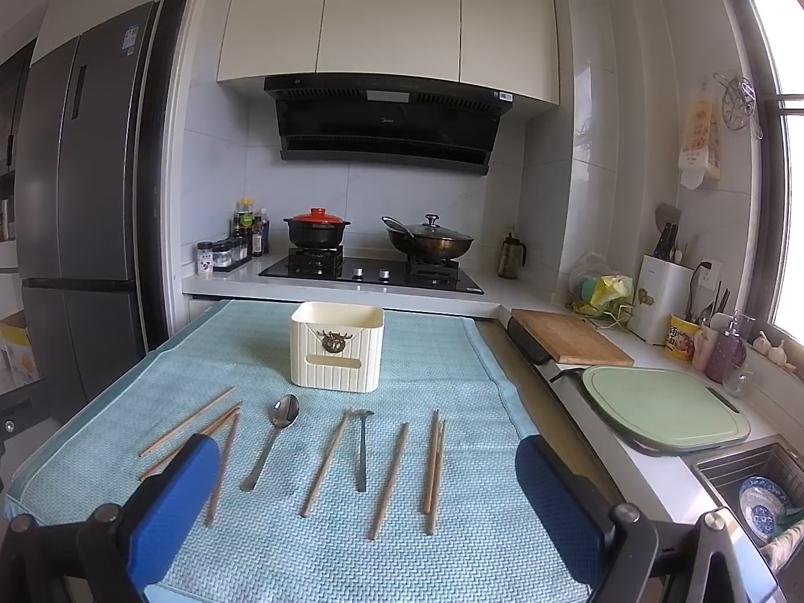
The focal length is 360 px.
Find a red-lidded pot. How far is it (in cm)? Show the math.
Position in the image: (314, 229)
Endpoints: (288, 228), (344, 228)
Span in the image = 344 - 288 = 56 px
True span ≈ 20.7 cm
Distance from the camera = focal length × true span / span in the image = 360 × 20.7 / 56 = 133.1 cm
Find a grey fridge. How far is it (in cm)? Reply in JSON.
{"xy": [78, 259], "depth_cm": 103.1}
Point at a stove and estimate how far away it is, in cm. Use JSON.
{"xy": [305, 264], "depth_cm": 129.4}
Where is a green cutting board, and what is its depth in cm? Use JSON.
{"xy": [665, 409], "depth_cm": 46.6}
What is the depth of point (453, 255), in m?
1.245
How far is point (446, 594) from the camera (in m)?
0.276
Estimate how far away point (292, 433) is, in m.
0.515
